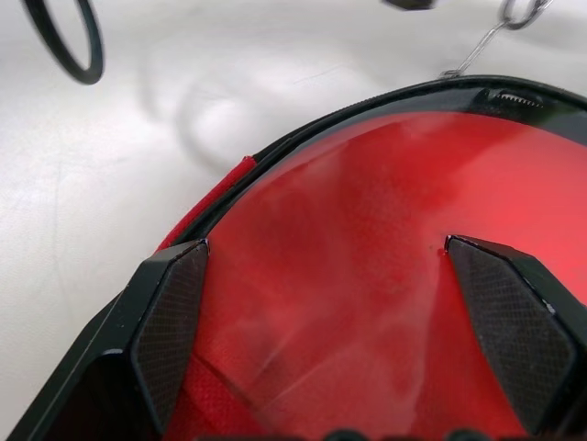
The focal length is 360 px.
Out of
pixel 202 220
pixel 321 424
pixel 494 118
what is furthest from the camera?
pixel 494 118

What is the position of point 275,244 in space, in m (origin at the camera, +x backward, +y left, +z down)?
(-0.104, 0.004, 0.007)

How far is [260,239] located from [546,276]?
0.223 feet

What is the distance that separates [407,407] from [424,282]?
1.33 inches

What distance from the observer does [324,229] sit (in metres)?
0.108

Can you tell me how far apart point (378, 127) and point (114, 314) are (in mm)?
104

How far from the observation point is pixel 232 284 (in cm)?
9.7

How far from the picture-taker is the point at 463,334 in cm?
9.1

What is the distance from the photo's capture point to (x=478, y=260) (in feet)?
0.287

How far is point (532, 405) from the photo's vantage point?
6.7 cm

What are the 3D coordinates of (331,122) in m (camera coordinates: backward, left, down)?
(-0.130, -0.015, -0.035)

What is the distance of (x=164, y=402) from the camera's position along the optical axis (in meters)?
0.069

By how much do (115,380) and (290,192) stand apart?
0.070 metres

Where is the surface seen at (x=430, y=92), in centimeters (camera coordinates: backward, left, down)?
(-13.8, -5.5, -4.9)

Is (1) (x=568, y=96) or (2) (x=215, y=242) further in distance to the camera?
(1) (x=568, y=96)

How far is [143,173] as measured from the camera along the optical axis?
151mm

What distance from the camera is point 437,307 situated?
0.322 ft

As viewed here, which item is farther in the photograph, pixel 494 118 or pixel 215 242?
pixel 494 118

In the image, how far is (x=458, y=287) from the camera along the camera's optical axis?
0.098 metres

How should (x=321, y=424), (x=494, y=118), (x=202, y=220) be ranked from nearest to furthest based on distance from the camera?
(x=321, y=424) < (x=202, y=220) < (x=494, y=118)

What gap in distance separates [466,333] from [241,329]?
57 millimetres

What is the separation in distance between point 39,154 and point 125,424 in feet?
0.457

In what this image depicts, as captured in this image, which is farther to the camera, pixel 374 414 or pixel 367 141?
pixel 367 141
